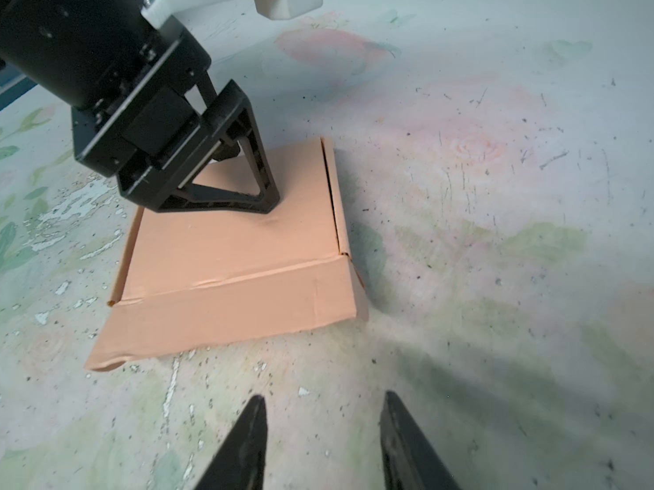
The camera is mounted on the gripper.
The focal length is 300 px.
remaining stroke from the jaw tips to the box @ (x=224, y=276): 3.4 inches
hand lateral shift for the box: 2.2 inches to the left
